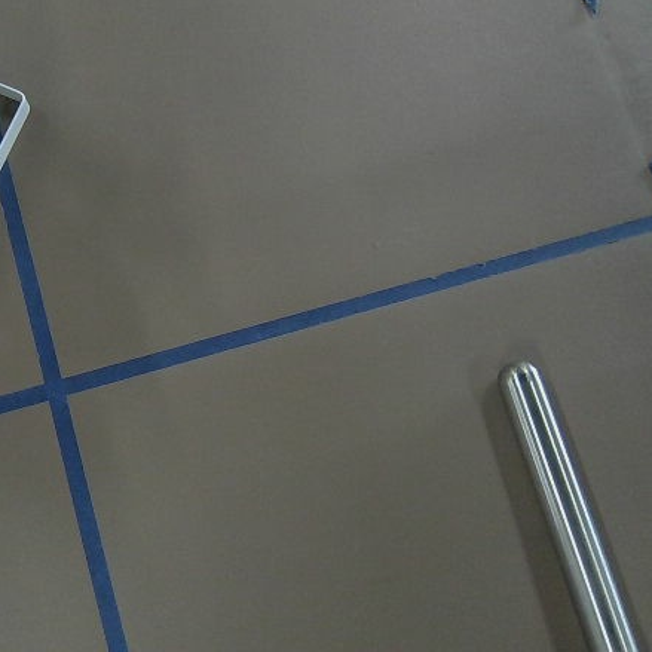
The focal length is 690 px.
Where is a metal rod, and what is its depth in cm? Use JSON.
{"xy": [557, 477], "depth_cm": 39.9}
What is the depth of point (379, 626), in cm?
38.3
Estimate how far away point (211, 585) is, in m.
0.380
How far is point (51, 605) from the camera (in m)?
0.372
